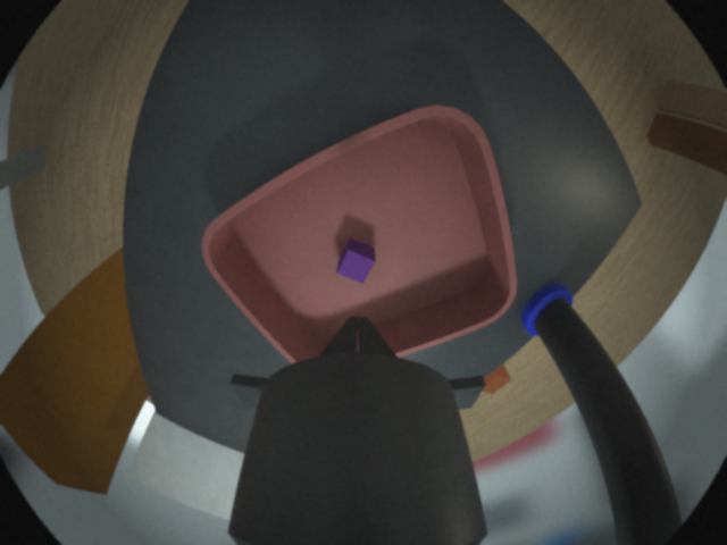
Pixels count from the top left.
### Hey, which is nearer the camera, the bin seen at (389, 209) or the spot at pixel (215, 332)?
the bin seen at (389, 209)

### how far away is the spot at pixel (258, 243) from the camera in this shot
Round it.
about 10 in

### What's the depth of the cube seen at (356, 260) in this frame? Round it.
about 9 in

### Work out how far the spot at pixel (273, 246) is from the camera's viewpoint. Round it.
about 10 in

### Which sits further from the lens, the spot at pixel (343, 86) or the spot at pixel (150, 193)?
the spot at pixel (150, 193)

